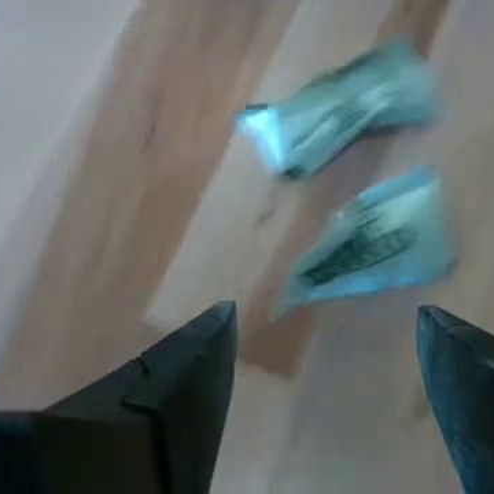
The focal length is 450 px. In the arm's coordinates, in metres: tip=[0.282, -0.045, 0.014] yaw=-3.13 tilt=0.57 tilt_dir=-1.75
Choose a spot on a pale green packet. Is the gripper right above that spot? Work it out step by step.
Pale green packet: at (382, 249)
Where the gripper would land: (322, 331)
Offset right in the picture ≈ 0.015 m
Offset up in the picture ≈ 0.022 m
Picture right, in the arm's axes = (cos(yaw), sin(yaw)) = (cos(-3.13), sin(-3.13)) = (-1.000, -0.012)
Picture up, in the arm's axes = (-sin(yaw), cos(yaw)) = (0.012, -1.000)
Move = offset right × picture right + offset up × picture up = 0.015 × (-1.000, -0.012) + 0.022 × (0.012, -1.000) = (-0.015, -0.022) m
New position = tip + move = (0.282, -0.045) + (-0.015, -0.022) = (0.267, -0.067) m
Distance to move = √((-0.015)² + (-0.022)²) = 0.027 m
Lined up (within 0.02 m)? 0.027 ≥ 0.02, so no
